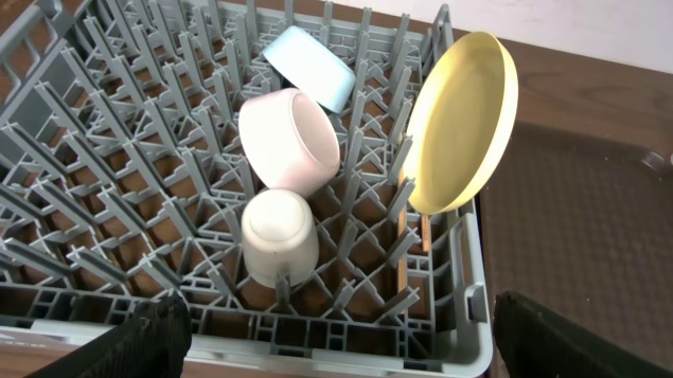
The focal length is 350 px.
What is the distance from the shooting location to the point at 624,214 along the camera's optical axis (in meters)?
0.451

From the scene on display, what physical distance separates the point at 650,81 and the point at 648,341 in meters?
0.482

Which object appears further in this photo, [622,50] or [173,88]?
[622,50]

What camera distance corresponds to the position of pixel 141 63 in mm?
473

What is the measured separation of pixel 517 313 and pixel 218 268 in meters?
0.277

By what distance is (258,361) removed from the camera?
0.799ft

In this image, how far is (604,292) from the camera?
0.393m

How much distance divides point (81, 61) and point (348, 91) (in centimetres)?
30.6

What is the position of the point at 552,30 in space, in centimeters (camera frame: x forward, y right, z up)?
(59.5, 37.8, 27.9)

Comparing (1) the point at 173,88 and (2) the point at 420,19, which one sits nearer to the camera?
(1) the point at 173,88

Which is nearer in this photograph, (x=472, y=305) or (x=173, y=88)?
(x=472, y=305)

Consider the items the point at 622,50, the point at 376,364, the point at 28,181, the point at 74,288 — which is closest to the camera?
the point at 376,364

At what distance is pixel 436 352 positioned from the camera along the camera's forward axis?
0.326m

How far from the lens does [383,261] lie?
38.1 centimetres

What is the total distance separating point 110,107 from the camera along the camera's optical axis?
363mm

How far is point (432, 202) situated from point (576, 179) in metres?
0.256

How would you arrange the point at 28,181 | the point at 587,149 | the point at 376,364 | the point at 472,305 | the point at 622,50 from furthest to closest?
the point at 622,50 → the point at 587,149 → the point at 28,181 → the point at 472,305 → the point at 376,364

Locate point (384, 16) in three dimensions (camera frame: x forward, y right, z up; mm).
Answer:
(610, 85, 308)

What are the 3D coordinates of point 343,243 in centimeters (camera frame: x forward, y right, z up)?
(33.3, 0.7, -5.2)

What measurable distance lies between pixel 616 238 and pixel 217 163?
0.506 meters

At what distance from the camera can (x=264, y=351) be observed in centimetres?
25.0

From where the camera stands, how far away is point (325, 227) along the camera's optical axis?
390mm

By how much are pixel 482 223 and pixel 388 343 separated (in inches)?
7.41
